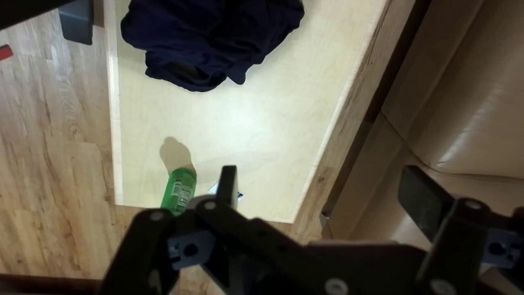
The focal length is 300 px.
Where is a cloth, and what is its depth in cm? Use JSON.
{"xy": [213, 37], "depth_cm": 44.2}
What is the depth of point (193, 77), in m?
0.591
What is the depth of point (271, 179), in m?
0.790
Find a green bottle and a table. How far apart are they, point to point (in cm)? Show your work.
Green bottle: at (179, 190), depth ≈ 68.0 cm
Table: at (246, 119), depth ≈ 67.9 cm
Difference in the image plane ≈ 22.1 cm
Depth difference = 68.0 − 67.9 = 0.1 cm
Total distance = √(difference in the image plane² + depth difference²) = √(22.1² + 0.1²) = 22.1 cm
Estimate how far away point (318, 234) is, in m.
1.695
